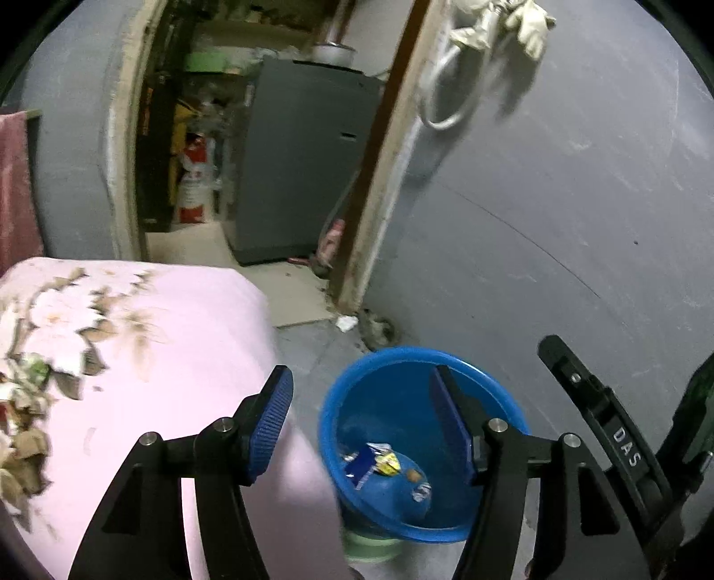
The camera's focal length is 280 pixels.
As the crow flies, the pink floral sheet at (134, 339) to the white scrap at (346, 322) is 840 mm.
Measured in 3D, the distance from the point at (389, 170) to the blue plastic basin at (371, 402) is 614 mm.
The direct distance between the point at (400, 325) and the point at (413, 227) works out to 341 mm.
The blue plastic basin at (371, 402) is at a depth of 391 mm.
